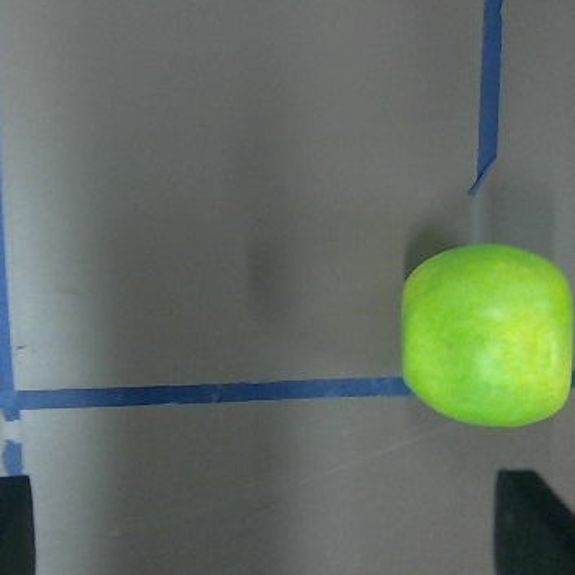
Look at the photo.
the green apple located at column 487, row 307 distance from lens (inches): 12.6
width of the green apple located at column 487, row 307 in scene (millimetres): 69
